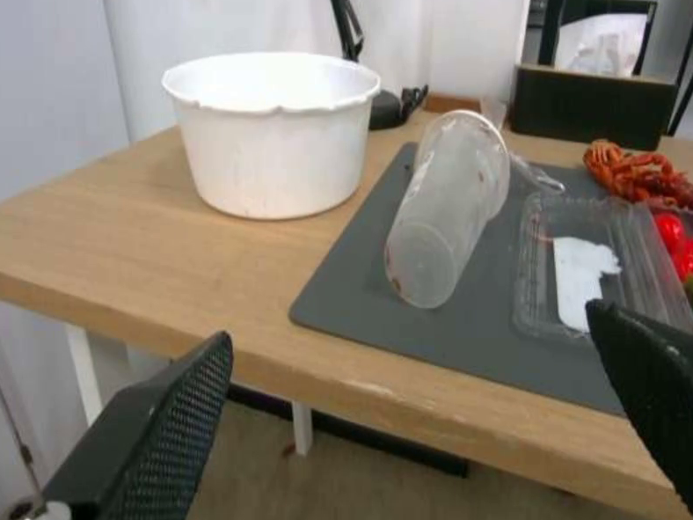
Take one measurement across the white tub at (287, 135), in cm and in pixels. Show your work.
Real span ≈ 18.3 cm
Endpoints: (181, 135), (368, 135)
Apparent span = 368 − 181 = 187 px
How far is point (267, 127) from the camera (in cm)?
37.4
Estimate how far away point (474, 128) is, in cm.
37.2
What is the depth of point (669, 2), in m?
2.249
